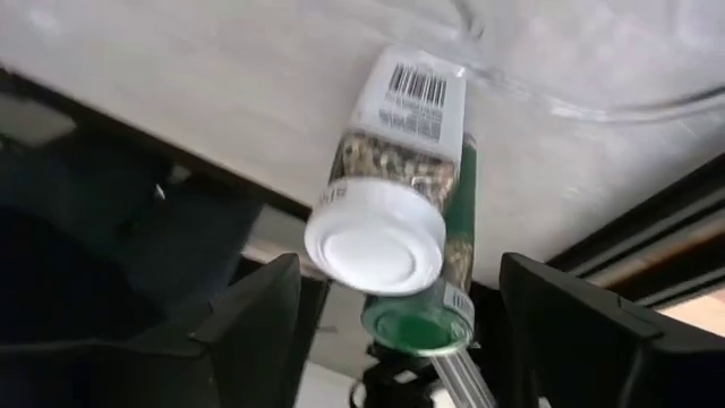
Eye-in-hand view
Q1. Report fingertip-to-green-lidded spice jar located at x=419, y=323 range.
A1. approx. 5.2 cm

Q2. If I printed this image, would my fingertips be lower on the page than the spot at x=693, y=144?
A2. yes

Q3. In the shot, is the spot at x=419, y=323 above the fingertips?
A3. no

